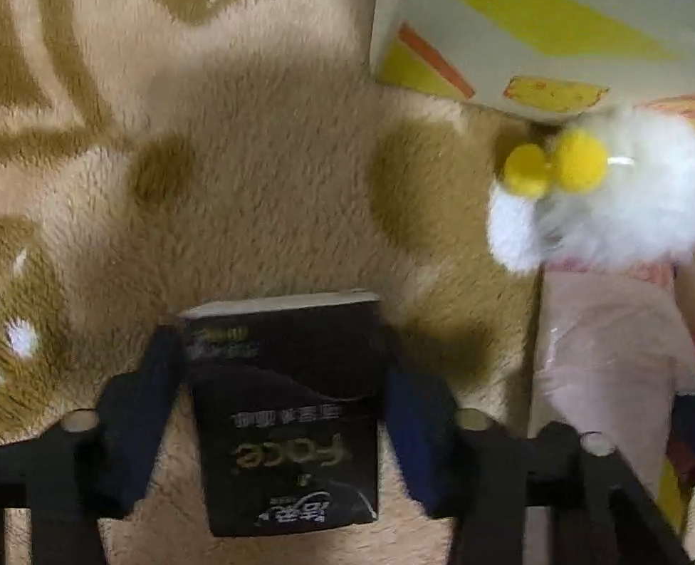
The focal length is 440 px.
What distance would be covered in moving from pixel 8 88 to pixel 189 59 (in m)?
0.078

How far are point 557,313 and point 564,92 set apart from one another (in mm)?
64

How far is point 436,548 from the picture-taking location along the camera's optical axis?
13.8cm

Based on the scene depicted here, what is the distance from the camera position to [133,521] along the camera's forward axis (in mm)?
123

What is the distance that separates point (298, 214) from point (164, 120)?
5.3 cm

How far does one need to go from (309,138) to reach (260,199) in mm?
23

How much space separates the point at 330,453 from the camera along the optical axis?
105 mm

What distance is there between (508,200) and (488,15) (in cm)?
6.9

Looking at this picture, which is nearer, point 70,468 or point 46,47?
point 70,468

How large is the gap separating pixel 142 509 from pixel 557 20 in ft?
0.581

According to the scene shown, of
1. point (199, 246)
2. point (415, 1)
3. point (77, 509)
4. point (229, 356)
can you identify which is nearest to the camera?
point (77, 509)

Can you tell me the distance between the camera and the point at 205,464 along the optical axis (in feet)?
0.330

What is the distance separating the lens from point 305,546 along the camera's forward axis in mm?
132

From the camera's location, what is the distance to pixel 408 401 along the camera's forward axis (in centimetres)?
9.2

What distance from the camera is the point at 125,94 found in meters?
0.127

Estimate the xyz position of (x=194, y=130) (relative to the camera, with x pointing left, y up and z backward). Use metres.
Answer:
(0.045, 0.045, -0.121)

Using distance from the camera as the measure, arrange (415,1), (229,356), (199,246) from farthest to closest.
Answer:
1. (199,246)
2. (229,356)
3. (415,1)

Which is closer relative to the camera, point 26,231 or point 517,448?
point 517,448

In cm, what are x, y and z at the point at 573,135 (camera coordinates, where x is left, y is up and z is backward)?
(-5.9, 3.4, -9.7)

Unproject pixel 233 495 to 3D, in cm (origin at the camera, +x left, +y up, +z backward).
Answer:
(2.7, -5.6, -10.2)

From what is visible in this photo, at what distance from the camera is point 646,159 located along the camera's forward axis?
9.4 cm

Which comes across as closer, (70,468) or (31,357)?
(70,468)

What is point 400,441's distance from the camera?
94mm
